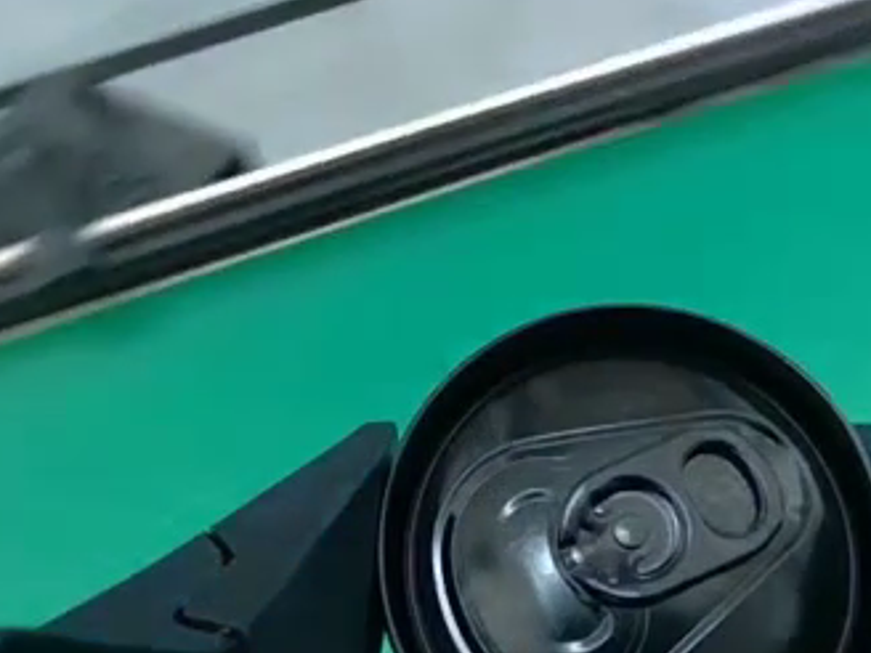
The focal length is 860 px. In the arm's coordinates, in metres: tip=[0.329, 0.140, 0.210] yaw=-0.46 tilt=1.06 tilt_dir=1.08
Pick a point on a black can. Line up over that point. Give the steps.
Black can: at (633, 545)
Spot straight below the gripper: (620, 466)
Gap right in the picture ≈ 0.000 m
Gap up in the picture ≈ -0.016 m
Picture right, in the arm's axes = (cos(yaw), sin(yaw)) = (cos(-0.46), sin(-0.46)) = (0.896, -0.444)
Picture up, in the arm's axes = (-sin(yaw), cos(yaw)) = (0.444, 0.896)
Move = gap right · picture right + gap up · picture up = 0.000 · (0.896, -0.444) + (-0.016) · (0.444, 0.896) = (-0.007, -0.014) m
New position = tip + move = (0.329, 0.140) + (-0.007, -0.014) = (0.322, 0.126) m
Length of the move = √((-0.007)² + (-0.014)²) = 0.016 m
Lined up to begin with (within 0.02 m)? 0.016 < 0.02, so yes
